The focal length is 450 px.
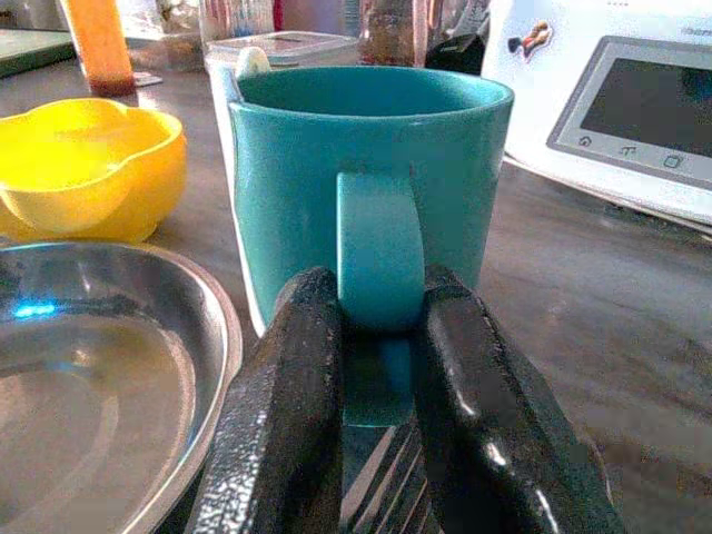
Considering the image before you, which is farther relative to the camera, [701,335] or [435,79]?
[701,335]

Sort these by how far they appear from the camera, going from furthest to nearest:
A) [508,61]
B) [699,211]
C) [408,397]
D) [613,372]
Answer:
1. [508,61]
2. [699,211]
3. [613,372]
4. [408,397]

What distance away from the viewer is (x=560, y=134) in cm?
29.3

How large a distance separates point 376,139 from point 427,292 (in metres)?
0.03

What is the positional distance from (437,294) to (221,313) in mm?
98

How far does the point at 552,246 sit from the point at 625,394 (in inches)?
4.25

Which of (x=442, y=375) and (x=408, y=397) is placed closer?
(x=442, y=375)

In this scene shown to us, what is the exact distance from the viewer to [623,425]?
154mm

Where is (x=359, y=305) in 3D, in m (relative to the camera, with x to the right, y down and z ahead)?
(0.001, 0.008, 0.077)

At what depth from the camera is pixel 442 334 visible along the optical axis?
7.0 centimetres

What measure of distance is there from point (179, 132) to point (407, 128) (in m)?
0.18

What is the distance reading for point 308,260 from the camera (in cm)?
11.2

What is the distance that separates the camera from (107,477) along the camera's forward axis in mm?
132

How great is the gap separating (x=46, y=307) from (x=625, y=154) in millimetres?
314

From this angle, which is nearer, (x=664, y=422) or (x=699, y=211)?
(x=664, y=422)

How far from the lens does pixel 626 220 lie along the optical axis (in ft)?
0.93

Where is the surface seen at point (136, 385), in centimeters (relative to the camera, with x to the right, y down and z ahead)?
(-7.8, 4.5, 15.9)

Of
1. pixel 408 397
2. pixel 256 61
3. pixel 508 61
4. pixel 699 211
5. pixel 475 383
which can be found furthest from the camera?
pixel 508 61

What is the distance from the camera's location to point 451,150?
9.6 cm

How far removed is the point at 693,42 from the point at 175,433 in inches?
13.31

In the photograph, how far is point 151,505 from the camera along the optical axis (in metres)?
0.10

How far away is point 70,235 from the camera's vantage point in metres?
0.19

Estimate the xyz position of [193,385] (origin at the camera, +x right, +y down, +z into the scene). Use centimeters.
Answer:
(-5.8, 4.5, 16.0)
